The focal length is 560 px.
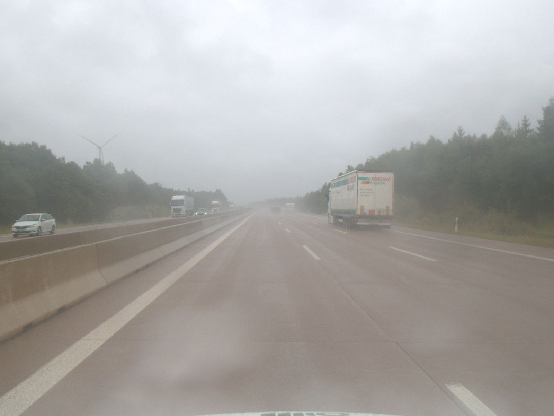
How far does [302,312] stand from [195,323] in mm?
1594

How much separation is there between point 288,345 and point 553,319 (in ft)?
13.2

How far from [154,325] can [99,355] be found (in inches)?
52.9

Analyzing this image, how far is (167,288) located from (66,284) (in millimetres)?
2359

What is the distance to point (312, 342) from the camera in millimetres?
6369

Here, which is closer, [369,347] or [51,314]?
[369,347]

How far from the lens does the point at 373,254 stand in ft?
123

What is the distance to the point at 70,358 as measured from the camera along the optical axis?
5.64 m

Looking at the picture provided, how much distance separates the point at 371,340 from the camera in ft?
21.2

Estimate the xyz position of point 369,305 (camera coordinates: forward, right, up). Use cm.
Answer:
(891, 148, -148)

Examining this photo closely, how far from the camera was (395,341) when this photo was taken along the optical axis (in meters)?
6.47

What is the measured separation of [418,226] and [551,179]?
739 inches

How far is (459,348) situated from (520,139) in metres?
51.4

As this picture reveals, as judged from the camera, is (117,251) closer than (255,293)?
No

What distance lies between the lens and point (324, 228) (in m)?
37.6

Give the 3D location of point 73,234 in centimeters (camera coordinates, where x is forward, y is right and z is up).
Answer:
(1588, -577, -72)

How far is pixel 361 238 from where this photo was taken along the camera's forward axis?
37.4m

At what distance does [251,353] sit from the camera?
19.3 feet

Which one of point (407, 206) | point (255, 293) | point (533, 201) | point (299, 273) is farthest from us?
point (533, 201)

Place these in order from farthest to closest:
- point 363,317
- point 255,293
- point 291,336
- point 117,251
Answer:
point 117,251 → point 255,293 → point 363,317 → point 291,336

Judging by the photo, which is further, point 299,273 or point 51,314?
point 299,273

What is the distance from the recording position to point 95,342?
6288 millimetres

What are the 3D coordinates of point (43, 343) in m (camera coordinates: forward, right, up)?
(6.25, -2.60, -1.44)
